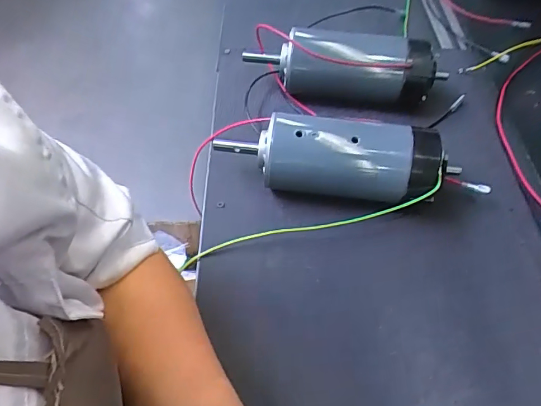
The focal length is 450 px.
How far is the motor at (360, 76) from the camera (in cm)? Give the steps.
Opposite edges: (241, 57), (448, 75)
Physical size ≈ 23.4 cm
Apparent size = √((448 - 241)² + (75 - 57)²) = 208 px
Distance = focal length · physical size / apparent size = 450 · 23.4 / 208 = 50.6 cm
